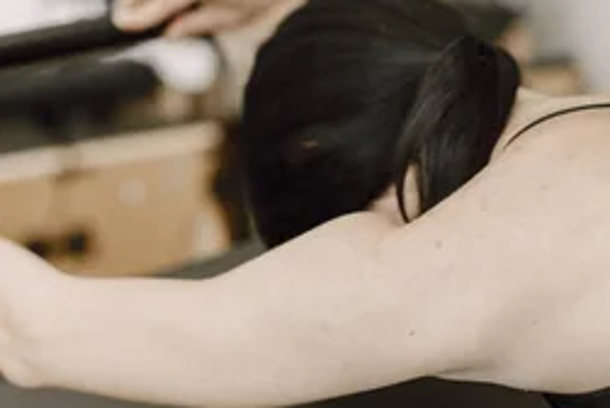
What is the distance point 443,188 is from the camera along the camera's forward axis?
1473 millimetres

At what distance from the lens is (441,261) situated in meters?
1.34

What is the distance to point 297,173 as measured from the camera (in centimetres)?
157

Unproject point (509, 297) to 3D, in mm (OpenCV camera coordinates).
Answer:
(142, 65, 1339)

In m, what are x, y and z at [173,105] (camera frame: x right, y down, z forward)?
(-0.25, -0.19, 3.72)

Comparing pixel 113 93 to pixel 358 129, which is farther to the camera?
pixel 113 93

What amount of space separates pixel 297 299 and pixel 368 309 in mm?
53

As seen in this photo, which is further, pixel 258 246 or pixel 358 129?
pixel 258 246

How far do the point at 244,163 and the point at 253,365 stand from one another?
0.87 feet

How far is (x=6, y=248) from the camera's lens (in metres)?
1.54

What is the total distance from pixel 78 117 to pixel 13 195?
261 millimetres

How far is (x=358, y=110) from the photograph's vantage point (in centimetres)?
152

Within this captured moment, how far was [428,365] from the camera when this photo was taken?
136cm

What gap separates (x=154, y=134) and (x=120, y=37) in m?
1.49

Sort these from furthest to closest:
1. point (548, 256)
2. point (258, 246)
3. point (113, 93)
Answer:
point (113, 93)
point (258, 246)
point (548, 256)

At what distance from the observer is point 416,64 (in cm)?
151

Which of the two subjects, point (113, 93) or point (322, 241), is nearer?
point (322, 241)

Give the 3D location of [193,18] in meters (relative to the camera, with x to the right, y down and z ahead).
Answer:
(-0.12, -0.20, 2.12)

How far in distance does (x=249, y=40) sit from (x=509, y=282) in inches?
47.7

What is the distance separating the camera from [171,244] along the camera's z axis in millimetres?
3636

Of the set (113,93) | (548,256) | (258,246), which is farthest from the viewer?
(113,93)

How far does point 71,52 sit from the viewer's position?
2.07m

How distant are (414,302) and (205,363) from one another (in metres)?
0.17
